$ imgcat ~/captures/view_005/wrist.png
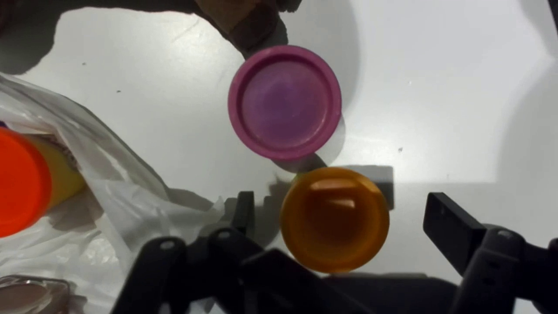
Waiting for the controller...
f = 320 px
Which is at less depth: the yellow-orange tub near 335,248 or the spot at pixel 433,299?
The spot at pixel 433,299.
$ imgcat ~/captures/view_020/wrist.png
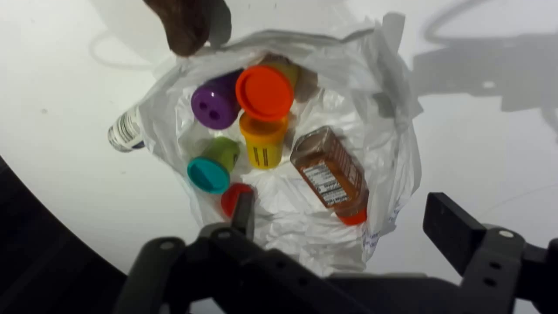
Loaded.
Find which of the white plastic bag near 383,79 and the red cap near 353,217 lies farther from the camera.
The red cap.
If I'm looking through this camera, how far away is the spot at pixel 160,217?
0.567 meters.
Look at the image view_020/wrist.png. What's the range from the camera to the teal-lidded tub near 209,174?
0.371 meters.
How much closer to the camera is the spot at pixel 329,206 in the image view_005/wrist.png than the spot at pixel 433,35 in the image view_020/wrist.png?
0.106 meters.
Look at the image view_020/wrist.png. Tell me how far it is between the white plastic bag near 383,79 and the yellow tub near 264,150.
0.136 meters.
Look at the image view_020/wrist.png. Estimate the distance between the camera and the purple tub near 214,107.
0.296 meters.
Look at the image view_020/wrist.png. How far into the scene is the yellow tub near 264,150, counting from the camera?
0.334 meters.
